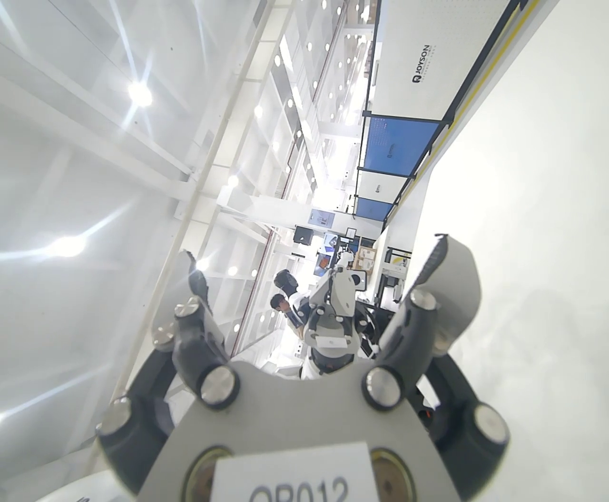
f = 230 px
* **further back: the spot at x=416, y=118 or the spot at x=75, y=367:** The spot at x=75, y=367
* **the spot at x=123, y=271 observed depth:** 4.0 m
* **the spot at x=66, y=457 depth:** 3.6 m
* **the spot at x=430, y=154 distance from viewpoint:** 3.4 m
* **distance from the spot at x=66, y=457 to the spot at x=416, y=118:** 8.0 m
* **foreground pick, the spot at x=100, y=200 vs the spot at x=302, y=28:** The spot at x=100, y=200
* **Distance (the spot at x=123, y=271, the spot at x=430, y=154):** 5.8 m
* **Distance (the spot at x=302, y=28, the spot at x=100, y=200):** 5.9 m
